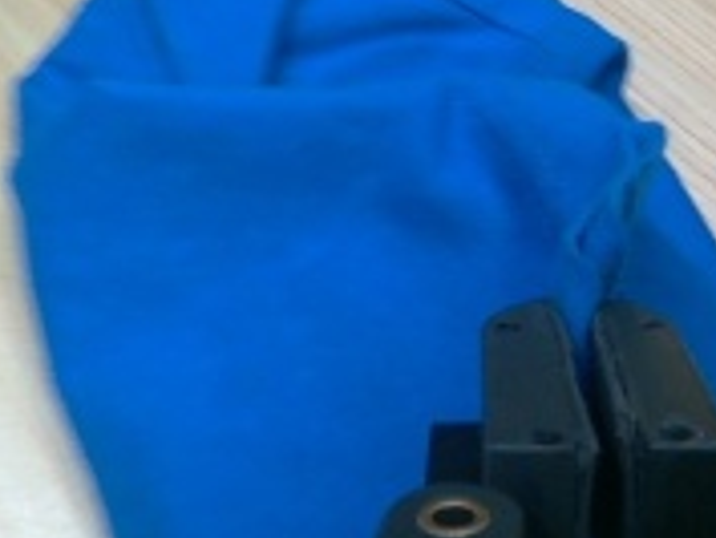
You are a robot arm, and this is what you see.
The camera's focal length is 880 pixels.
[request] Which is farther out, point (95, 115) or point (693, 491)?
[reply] point (95, 115)
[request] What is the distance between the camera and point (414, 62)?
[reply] roughly 198 millimetres
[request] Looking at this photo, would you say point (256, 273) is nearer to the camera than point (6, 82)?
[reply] yes
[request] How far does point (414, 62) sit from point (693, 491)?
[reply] roughly 143 millimetres
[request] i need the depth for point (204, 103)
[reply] roughly 196 millimetres
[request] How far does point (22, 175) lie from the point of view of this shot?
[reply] roughly 196 millimetres
